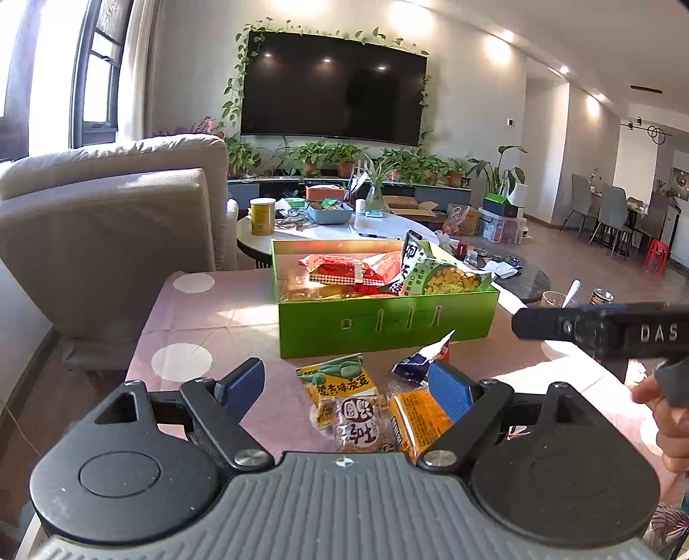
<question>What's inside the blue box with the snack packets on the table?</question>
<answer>The box is green, not blue, and it holds several colourful snack packets.</answer>
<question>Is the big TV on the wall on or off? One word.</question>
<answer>Off</answer>
<question>Work out how far the spot at pixel [360, 424] is from the beige sofa at pixel [108, 233]. Roughly is fine. Tell me briefly.</question>
<answer>Best guess: 22 inches.</answer>
<question>Give me the depth of the spot at pixel [360, 424]. Roughly is fine. Tell me briefly.</question>
<answer>9 inches, roughly.</answer>
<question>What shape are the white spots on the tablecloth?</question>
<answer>They're round dots.</answer>
